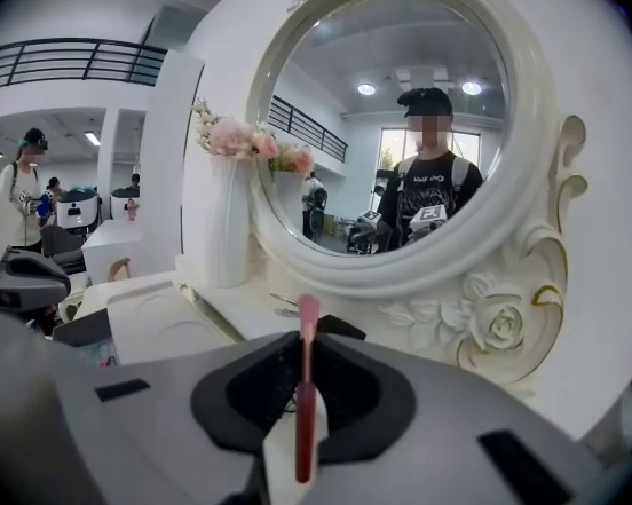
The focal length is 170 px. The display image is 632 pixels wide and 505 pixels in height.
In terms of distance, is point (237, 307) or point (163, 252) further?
point (163, 252)

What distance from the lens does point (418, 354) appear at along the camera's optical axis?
182 millimetres

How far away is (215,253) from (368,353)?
29.2 cm

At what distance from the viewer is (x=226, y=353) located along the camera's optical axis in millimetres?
69

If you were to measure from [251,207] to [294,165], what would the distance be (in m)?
0.133

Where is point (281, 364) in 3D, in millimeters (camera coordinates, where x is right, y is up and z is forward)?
(-18, -59, 80)

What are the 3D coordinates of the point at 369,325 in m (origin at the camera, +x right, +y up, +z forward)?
(0.074, -0.101, 0.224)

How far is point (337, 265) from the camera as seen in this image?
9.28 inches

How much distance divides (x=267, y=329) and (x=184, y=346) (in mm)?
114

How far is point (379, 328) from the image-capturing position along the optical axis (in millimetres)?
215

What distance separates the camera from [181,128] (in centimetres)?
71.3

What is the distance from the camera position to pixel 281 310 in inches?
10.48

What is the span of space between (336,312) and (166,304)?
29.2 centimetres

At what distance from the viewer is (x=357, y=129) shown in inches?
152.83

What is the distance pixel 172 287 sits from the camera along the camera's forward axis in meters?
0.285

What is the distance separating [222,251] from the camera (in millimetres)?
282

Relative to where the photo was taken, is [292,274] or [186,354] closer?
[186,354]

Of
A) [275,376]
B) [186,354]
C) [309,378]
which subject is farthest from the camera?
[186,354]

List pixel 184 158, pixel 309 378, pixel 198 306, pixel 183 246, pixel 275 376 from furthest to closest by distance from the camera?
pixel 183 246, pixel 184 158, pixel 198 306, pixel 309 378, pixel 275 376

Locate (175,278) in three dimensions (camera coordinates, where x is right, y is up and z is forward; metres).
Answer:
(-0.305, -0.058, 0.313)

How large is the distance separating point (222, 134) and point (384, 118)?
4.770 meters

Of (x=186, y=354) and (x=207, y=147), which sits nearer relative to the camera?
(x=186, y=354)

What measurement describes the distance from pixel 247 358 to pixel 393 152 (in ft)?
14.981
